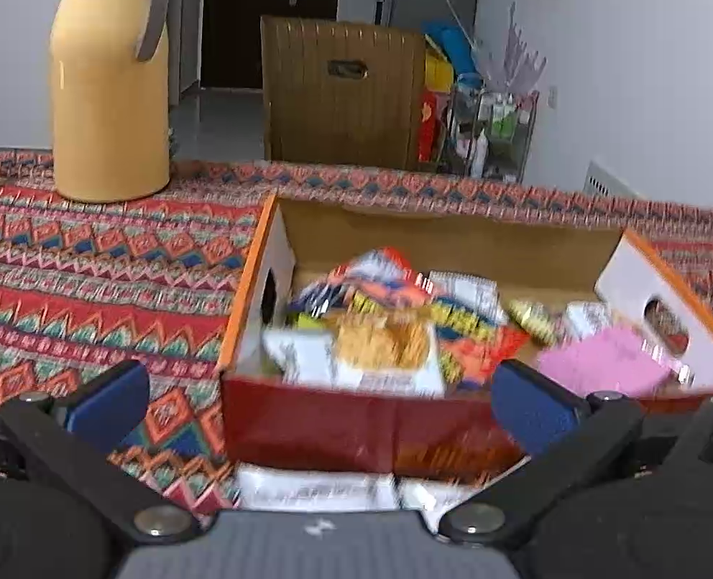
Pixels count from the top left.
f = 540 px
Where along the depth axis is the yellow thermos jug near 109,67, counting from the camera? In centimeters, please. Around 46.3 cm.
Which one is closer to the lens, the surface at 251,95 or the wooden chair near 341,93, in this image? It looks like the wooden chair near 341,93 is nearer.
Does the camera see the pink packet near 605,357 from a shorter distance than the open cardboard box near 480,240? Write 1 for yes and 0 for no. 1
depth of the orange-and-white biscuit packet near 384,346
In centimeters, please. The depth is 28.8 cm.
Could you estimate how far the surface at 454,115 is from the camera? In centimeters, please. That's 226.8 cm.
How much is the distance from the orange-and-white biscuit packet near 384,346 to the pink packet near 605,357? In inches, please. Around 5.6 in.
